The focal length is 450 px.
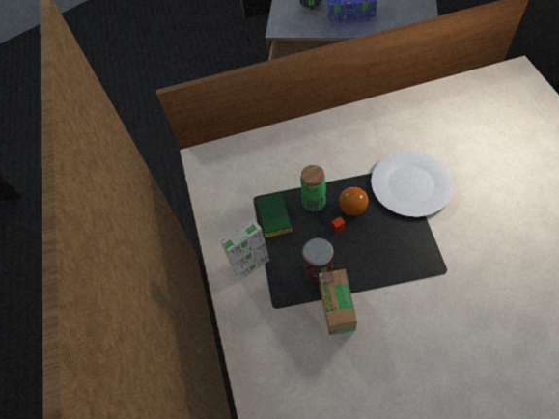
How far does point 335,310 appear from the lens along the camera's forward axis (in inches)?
41.05

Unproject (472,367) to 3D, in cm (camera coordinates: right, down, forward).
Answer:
(44.1, 36.0, 102.2)

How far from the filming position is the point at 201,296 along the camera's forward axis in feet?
5.90

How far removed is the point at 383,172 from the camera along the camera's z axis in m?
1.31

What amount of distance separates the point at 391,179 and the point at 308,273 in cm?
38.9

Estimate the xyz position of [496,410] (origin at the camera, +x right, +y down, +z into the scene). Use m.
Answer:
(0.472, 0.437, 0.971)

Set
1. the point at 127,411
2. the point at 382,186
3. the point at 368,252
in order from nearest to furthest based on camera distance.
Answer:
the point at 127,411
the point at 368,252
the point at 382,186

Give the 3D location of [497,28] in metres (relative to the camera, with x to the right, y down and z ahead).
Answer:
(0.730, -0.606, 1.515)

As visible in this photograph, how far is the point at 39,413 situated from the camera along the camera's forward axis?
1.74m

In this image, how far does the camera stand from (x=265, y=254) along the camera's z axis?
3.832 ft

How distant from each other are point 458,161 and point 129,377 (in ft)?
3.42

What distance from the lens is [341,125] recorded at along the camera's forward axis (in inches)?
56.33

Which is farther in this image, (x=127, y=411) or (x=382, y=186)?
(x=382, y=186)

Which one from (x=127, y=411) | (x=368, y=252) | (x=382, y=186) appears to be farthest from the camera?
(x=382, y=186)

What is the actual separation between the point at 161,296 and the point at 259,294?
248 mm

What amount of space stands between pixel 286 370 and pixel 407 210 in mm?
531

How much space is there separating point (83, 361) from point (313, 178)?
2.334ft

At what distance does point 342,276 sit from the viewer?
108.5cm

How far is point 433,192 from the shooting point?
4.155ft

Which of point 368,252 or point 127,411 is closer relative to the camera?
point 127,411

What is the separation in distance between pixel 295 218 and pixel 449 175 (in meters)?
0.45

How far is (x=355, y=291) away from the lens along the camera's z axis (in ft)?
3.74
